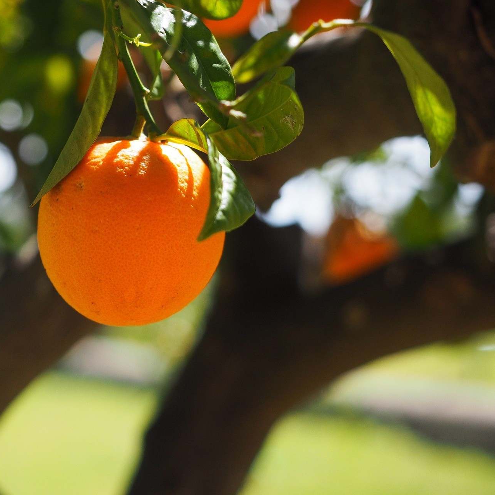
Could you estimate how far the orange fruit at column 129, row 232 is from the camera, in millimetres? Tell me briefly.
Roughly 379 millimetres from the viewpoint.
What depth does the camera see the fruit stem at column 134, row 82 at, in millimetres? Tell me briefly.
About 386 millimetres.
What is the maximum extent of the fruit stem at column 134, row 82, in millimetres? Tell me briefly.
About 54 millimetres, I think.
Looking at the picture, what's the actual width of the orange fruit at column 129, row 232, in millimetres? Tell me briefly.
Probably around 76 millimetres.
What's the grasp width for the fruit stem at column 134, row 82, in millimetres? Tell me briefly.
About 4 millimetres, judging by the image.
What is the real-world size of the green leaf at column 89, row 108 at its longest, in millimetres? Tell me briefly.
Somewhere around 84 millimetres.
